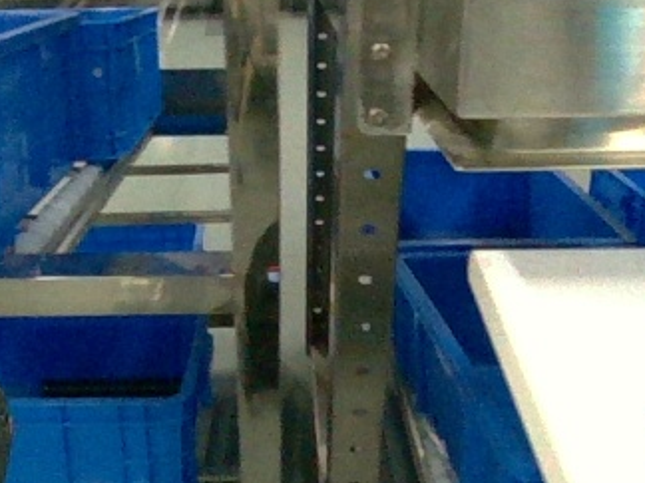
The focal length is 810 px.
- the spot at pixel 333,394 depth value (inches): 29.8
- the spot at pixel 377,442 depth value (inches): 30.7
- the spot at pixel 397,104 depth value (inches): 23.6
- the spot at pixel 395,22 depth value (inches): 22.4
